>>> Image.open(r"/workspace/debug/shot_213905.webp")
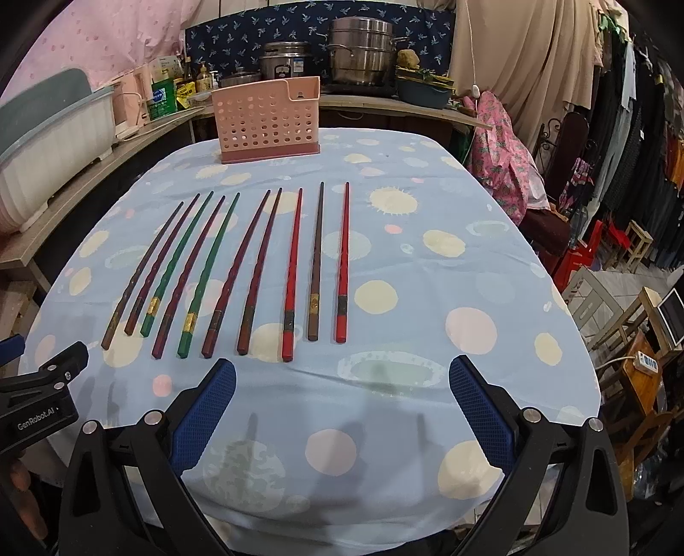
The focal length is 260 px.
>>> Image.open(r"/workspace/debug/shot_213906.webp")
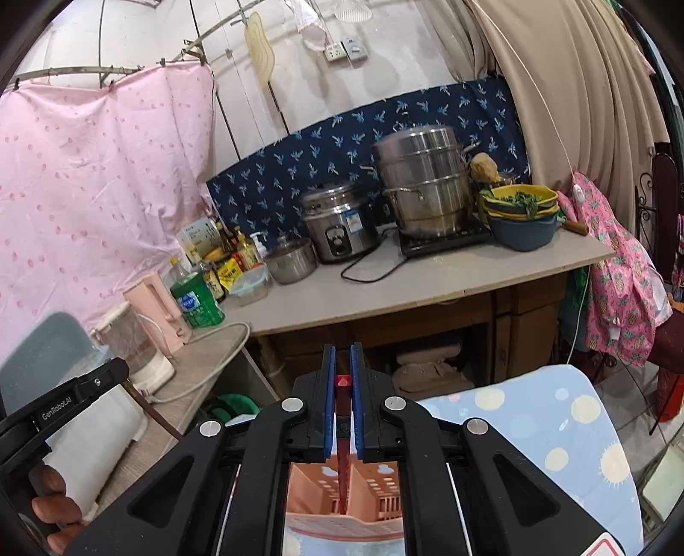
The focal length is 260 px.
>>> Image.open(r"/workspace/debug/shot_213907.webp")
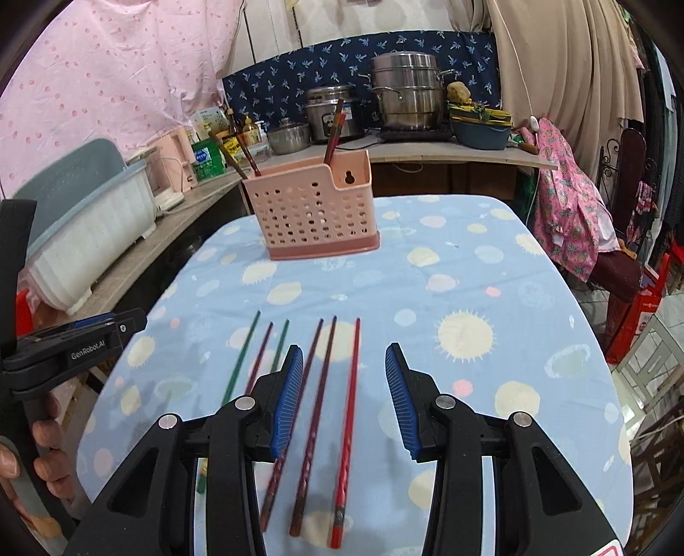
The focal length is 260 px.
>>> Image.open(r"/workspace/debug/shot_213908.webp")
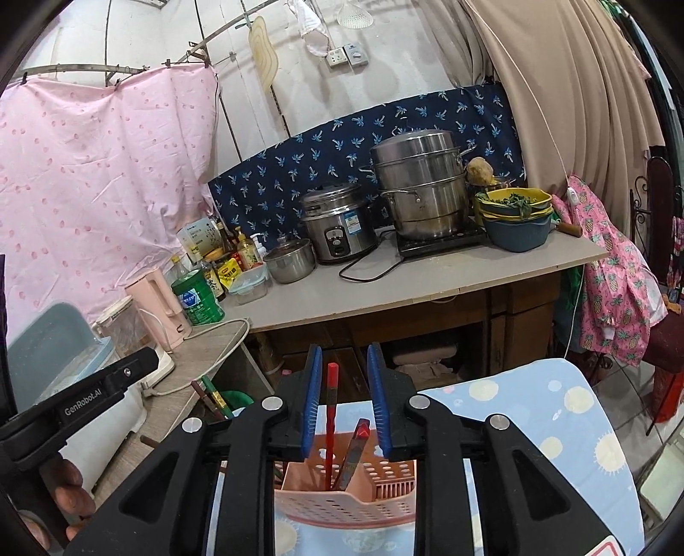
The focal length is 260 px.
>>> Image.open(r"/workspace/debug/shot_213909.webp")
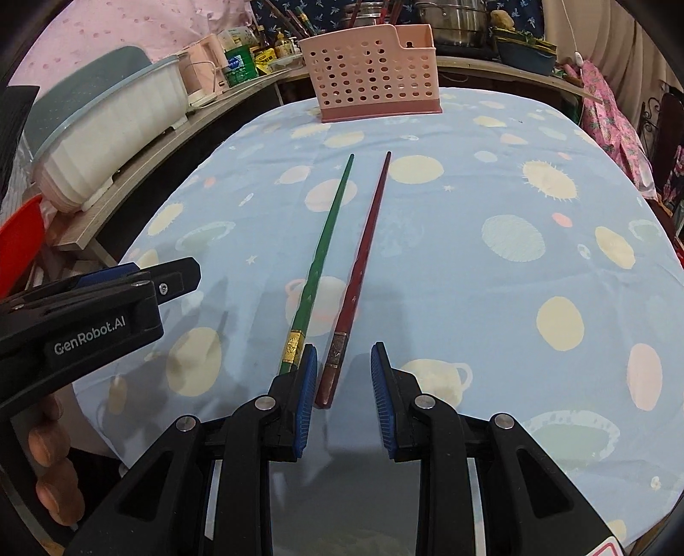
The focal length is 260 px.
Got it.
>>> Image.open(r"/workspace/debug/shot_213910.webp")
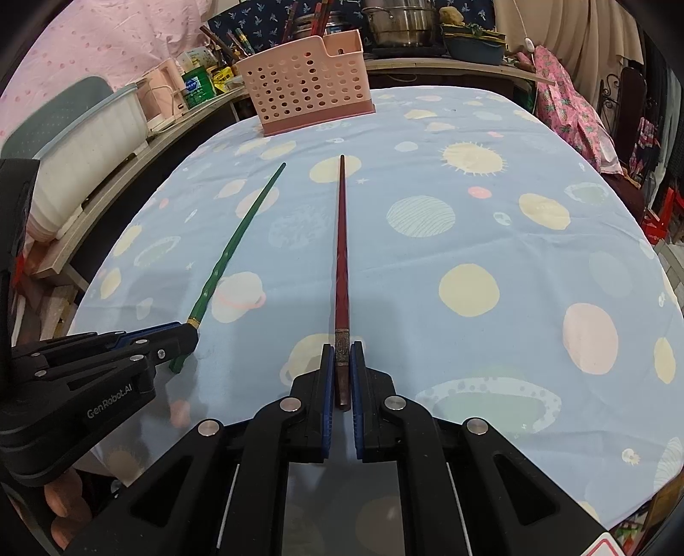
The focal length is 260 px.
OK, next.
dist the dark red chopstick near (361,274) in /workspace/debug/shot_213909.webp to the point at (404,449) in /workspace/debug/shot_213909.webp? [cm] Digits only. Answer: 11.3
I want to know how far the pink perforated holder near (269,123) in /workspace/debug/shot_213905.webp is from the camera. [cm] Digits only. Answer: 37.2
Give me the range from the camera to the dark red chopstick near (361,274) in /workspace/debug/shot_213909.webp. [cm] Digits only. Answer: 16.3
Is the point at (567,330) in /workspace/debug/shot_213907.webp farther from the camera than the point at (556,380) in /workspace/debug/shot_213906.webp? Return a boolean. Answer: False
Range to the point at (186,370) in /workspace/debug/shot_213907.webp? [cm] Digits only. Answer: 28.3
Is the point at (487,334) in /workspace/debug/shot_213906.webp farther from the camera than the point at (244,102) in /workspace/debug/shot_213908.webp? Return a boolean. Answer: False
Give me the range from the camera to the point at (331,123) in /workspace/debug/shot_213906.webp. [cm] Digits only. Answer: 92.0
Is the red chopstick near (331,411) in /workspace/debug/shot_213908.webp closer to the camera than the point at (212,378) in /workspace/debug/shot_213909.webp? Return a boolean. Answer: False
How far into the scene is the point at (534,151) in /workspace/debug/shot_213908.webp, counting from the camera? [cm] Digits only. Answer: 72.1
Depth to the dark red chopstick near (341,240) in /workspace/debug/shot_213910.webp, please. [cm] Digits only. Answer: 17.6
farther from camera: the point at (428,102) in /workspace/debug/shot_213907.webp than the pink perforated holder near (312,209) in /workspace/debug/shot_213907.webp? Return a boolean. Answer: True
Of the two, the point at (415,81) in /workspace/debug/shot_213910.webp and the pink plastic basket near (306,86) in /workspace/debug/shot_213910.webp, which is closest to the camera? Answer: pink plastic basket near (306,86) in /workspace/debug/shot_213910.webp
